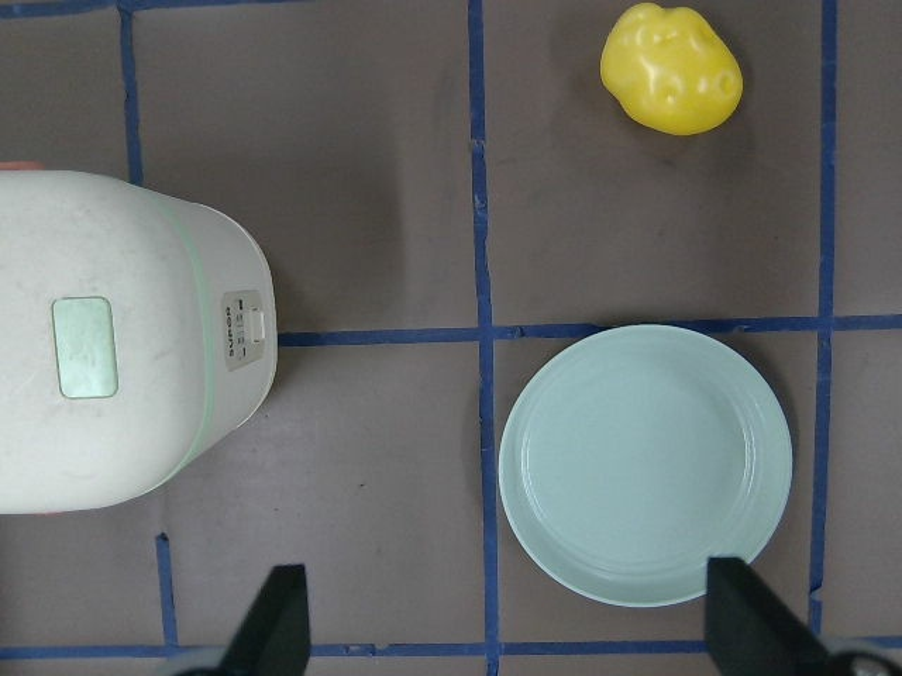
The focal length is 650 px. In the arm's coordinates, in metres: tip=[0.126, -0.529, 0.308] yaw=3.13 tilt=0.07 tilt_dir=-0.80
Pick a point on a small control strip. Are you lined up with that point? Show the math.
Small control strip: at (245, 331)
Where the gripper would land: (492, 397)
Offset right in the image: about -0.141 m
Offset up in the image: about 0.054 m
Image right, in the arm's axes = (cos(yaw), sin(yaw)) = (cos(3.13), sin(3.13)) = (-1.000, 0.012)
Image up, in the arm's axes = (-sin(yaw), cos(yaw)) = (-0.012, -1.000)
Move = offset right * image right + offset up * image up = -0.141 * (-1.000, 0.012) + 0.054 * (-0.012, -1.000) = (0.140, -0.056) m
Target = tip + move = (0.126, -0.529) + (0.140, -0.056) = (0.266, -0.585) m
Length of the move = sqrt(0.140^2 + (-0.056)^2) = 0.151 m
Lined up (within 0.02 m)? 0.151 >= 0.02, so no
